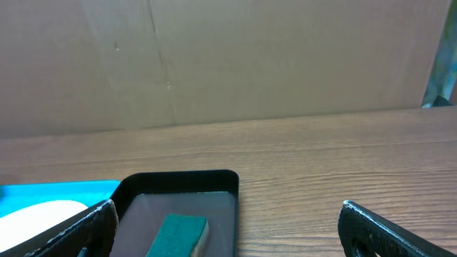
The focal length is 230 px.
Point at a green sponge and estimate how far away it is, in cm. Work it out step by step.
Pixel: (180, 240)
Opposite edges: (156, 235), (207, 235)
Apparent span = 207 - 156 = 51 px
Physical span ≈ 6.1 cm
Distance from the camera = focal length × physical span / apparent span = 230 × 6.1 / 51 = 27.5 cm
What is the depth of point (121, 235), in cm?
31.7
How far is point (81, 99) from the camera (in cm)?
63.0
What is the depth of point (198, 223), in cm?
28.8
